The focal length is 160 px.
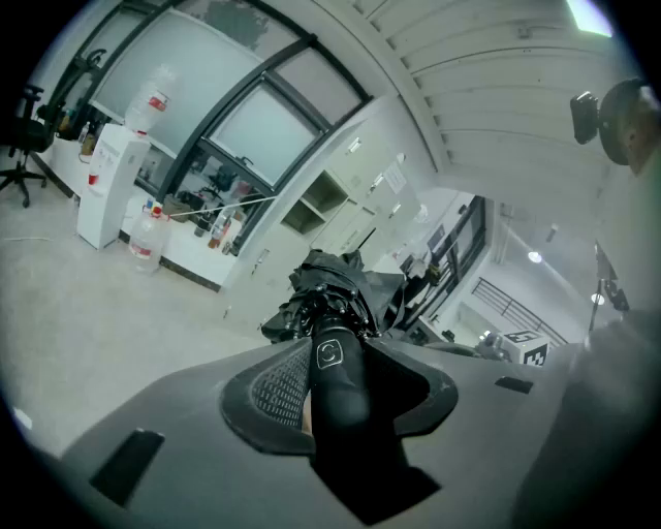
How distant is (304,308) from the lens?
0.398ft

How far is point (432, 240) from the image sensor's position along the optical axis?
7.641ft

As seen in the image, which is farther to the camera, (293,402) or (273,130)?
(273,130)

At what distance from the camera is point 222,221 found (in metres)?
1.156

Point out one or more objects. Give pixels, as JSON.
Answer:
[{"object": "bunched canopy", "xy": [336, 294]}]

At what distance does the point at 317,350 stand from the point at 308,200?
1337mm

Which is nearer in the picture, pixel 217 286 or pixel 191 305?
pixel 191 305

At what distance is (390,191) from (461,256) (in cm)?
434.9

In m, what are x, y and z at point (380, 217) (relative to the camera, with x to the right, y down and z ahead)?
(0.374, -0.368, 1.173)

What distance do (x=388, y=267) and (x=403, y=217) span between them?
47.7 cm

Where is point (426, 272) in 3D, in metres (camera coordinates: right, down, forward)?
(1.327, 0.116, 2.037)

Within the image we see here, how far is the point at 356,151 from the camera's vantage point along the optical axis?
85.6 cm

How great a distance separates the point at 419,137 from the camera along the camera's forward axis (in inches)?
55.72

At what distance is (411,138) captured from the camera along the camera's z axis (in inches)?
54.83

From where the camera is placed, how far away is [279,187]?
1.374m

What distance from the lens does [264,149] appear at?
119.5 cm

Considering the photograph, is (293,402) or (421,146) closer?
(293,402)

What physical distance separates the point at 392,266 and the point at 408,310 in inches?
46.63
